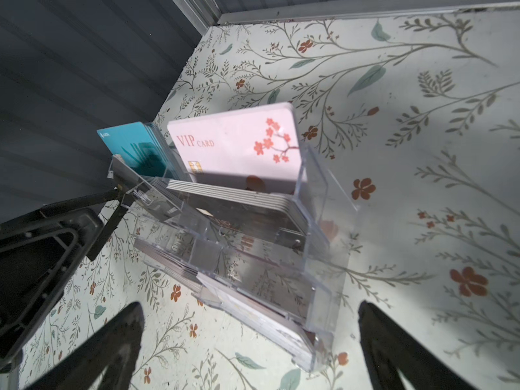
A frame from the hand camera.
EE-frame delta to the floral table cover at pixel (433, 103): right by 13 centimetres; up by 7 centimetres; forward by 10 centimetres
